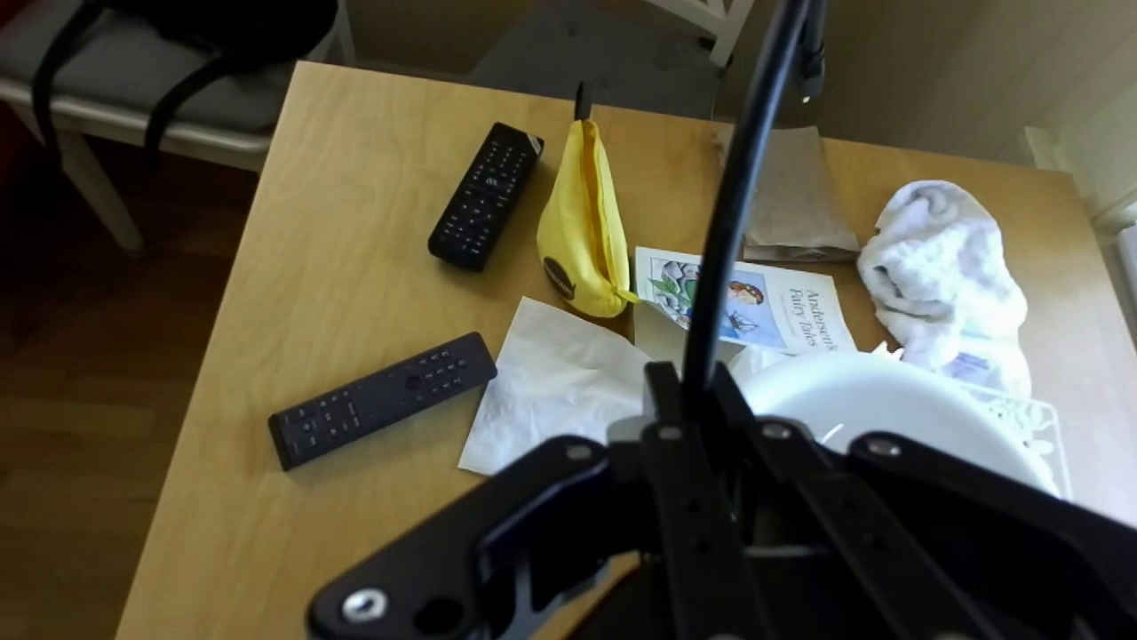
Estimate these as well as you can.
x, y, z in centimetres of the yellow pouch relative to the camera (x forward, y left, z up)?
(56.3, -0.8, 6.8)
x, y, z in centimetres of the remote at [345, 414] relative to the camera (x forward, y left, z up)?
(50.4, 17.6, -7.0)
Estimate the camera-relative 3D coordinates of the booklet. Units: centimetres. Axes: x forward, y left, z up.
(59.4, -19.2, 0.7)
